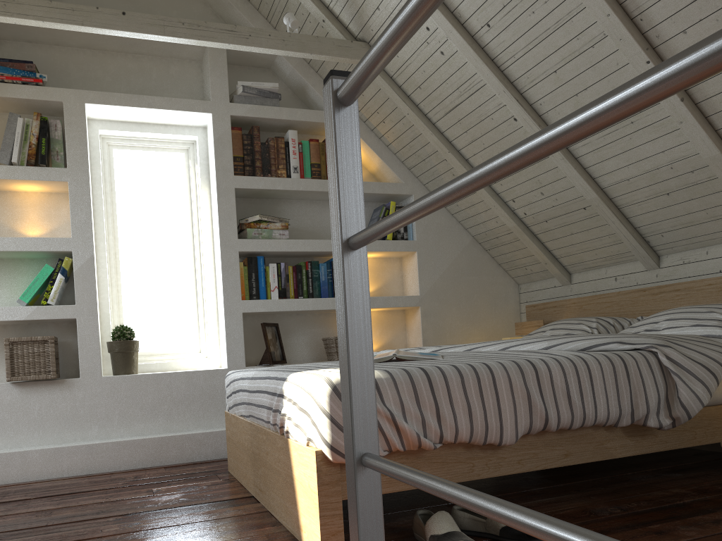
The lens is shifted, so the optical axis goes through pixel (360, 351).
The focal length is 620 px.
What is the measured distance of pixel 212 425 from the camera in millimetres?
3171

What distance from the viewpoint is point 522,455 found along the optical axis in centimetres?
170

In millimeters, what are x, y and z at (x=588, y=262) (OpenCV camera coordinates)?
(1182, -461, 3224)

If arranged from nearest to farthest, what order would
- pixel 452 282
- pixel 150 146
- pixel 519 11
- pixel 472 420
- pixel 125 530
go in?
pixel 472 420 → pixel 125 530 → pixel 519 11 → pixel 150 146 → pixel 452 282

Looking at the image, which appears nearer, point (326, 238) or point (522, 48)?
point (522, 48)

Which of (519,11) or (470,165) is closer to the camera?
(519,11)

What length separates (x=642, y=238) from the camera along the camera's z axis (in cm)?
282

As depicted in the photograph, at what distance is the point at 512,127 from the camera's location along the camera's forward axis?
2786mm

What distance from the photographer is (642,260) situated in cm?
288

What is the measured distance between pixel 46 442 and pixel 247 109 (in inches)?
76.6

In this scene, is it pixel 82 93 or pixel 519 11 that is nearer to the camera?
pixel 519 11

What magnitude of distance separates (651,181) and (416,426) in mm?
1702

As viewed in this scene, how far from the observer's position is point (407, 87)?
303cm

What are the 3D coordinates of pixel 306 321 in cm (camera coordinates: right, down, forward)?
(-31, -17, 357)

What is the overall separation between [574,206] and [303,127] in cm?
155

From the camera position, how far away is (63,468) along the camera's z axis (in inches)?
112

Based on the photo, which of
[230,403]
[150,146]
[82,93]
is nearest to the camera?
[230,403]

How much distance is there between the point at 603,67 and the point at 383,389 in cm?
159

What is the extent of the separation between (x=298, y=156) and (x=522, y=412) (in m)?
2.30

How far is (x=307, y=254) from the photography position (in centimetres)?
348

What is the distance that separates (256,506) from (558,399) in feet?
3.43

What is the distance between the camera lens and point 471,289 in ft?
12.3

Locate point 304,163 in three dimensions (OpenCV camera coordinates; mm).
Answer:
(-314, -1041, 3432)
